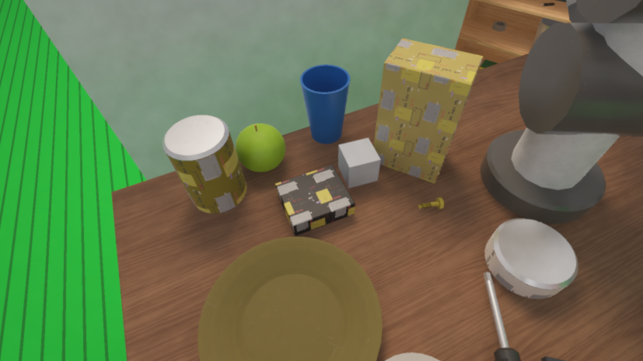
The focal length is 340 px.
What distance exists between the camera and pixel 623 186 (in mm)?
452

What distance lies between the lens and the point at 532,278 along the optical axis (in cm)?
33.9

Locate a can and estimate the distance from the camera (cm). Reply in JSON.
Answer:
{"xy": [530, 258], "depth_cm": 35.2}

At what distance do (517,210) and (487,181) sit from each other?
5.1 cm

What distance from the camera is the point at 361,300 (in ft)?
1.151

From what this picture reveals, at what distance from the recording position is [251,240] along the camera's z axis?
417mm

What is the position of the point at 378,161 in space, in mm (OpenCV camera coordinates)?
(74, -24, 440)

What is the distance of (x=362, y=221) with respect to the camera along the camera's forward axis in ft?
1.408

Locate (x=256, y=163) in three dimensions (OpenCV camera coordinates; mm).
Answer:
(-86, -23, 449)

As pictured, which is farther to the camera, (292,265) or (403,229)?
(403,229)

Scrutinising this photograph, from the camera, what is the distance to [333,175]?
1.463ft

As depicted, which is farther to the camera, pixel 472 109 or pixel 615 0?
pixel 472 109

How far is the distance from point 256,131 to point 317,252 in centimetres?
18.1

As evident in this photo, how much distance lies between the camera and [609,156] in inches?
19.18

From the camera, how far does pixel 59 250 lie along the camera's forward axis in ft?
3.804

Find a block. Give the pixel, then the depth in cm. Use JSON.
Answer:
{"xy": [358, 162], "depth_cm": 43.5}

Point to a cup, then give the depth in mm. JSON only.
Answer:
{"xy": [325, 104], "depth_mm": 452}

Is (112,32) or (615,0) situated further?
(112,32)

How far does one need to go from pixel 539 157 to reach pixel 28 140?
1944mm

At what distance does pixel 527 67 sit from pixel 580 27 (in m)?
0.077
